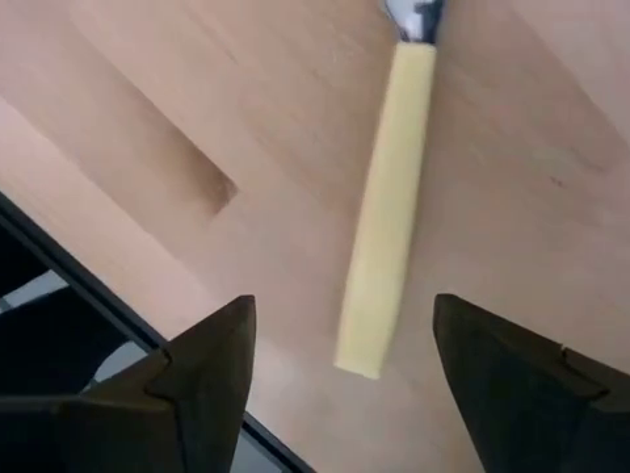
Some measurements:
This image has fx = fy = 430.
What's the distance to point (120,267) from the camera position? It's about 18.6 centimetres away.
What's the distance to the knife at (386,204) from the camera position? It's about 12.6 centimetres away.
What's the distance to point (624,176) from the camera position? It's about 11.3 centimetres away.
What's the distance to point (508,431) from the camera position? It's about 7.5 centimetres away.
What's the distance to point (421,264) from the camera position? It's about 14.2 centimetres away.
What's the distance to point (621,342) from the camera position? It's about 13.5 centimetres away.
